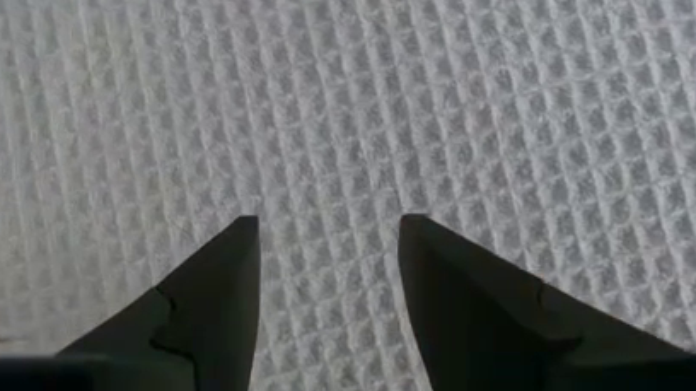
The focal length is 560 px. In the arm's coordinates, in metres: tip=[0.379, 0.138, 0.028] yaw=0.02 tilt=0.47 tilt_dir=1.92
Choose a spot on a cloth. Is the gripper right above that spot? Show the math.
Cloth: at (292, 21)
Going straight down, the gripper lands at: (341, 225)
Gap right in the image: about -0.012 m
Gap up in the image: about 0.054 m
Image right, in the arm's axes = (cos(yaw), sin(yaw)) = (cos(0.02), sin(0.02)) = (1.000, 0.020)
Image up, in the arm's axes = (-sin(yaw), cos(yaw)) = (-0.020, 1.000)
Move = gap right * image right + gap up * image up = -0.012 * (1.000, 0.020) + 0.054 * (-0.020, 1.000) = (-0.013, 0.054) m
Target = tip + move = (0.379, 0.138) + (-0.013, 0.054) = (0.366, 0.192) m
Length of the move = sqrt((-0.013)^2 + 0.054^2) = 0.056 m
Lined up (within 0.02 m)? 0.056 >= 0.02, so no
